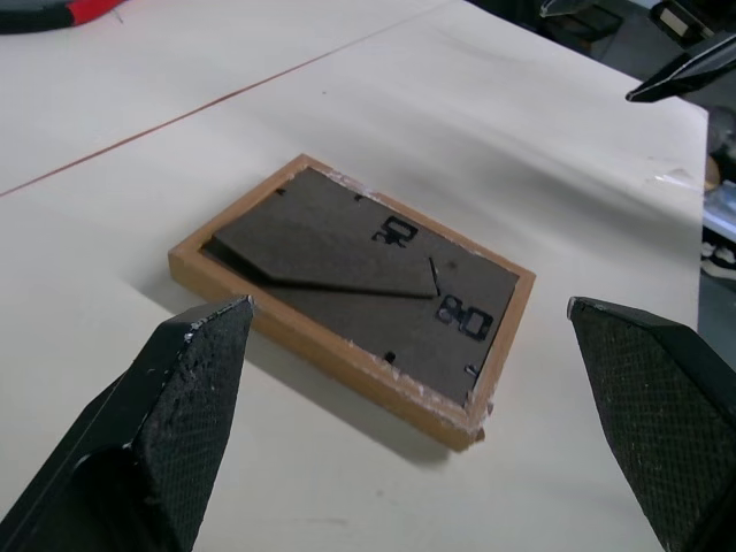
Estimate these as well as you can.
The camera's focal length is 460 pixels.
> Depth reading at the spot at pixel (474, 194)?
around 0.343 metres
> The spot at pixel (316, 81) — depth?
around 0.402 metres
> From the camera, how far is the spot at pixel (185, 367)?
around 0.067 metres
